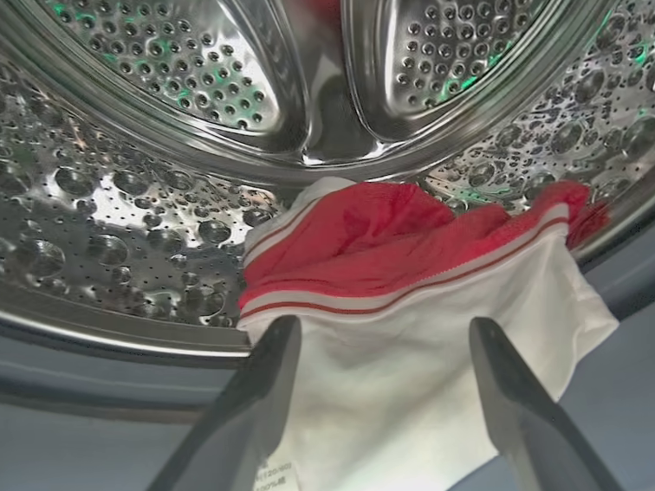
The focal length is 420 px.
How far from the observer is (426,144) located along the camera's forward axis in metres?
0.41

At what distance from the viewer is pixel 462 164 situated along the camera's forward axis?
0.37m

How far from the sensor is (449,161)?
0.39 meters

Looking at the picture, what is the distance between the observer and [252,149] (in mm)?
436

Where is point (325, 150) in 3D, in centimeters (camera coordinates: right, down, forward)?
(-0.1, -9.3, 43.4)

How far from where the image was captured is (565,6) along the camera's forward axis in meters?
0.32

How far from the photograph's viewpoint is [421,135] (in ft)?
1.35

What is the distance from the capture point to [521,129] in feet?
1.11

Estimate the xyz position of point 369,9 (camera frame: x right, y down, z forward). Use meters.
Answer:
(0.033, -0.183, 0.344)

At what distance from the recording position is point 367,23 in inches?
13.89

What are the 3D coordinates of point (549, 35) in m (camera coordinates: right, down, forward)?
(0.177, -0.169, 0.332)

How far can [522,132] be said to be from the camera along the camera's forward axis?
0.34m
